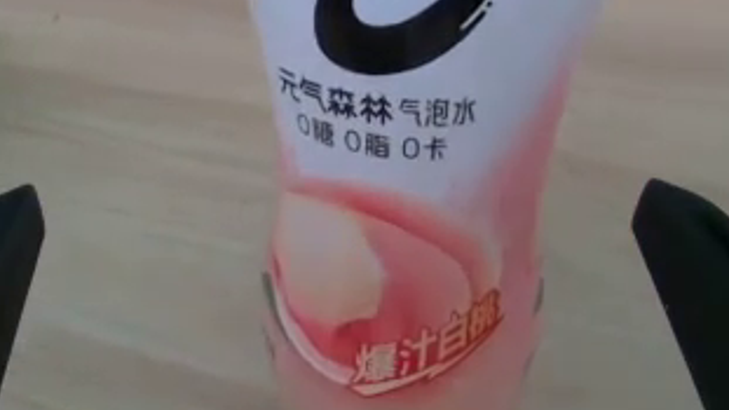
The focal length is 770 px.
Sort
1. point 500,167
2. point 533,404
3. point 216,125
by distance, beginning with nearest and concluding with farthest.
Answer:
point 500,167 < point 533,404 < point 216,125

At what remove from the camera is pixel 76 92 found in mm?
361

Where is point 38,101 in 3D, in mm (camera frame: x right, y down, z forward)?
(-156, -49, 353)

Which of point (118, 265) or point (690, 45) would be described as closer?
point (118, 265)

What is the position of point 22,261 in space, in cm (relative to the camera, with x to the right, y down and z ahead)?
(-5.0, 0.8, 10.7)

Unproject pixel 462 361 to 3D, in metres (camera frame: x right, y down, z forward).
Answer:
(0.020, 0.033, 0.163)

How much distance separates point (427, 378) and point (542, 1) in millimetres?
82

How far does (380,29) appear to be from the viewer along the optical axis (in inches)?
4.54

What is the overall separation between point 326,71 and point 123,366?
0.138 meters

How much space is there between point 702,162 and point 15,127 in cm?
29.2

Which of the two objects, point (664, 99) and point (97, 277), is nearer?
point (97, 277)

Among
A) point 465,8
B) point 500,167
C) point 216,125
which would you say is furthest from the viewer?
point 216,125

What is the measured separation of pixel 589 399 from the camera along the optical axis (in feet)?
0.725

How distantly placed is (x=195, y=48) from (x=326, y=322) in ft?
0.930

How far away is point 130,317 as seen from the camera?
239 mm

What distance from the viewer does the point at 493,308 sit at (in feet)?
0.527

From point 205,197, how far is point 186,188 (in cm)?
1.1

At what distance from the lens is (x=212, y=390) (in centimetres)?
21.7

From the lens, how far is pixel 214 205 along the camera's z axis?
29.0 centimetres

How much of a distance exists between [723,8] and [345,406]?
0.354 metres

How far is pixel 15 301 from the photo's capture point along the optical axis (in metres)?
0.103

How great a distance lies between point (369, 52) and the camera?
118 mm

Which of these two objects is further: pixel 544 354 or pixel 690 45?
pixel 690 45
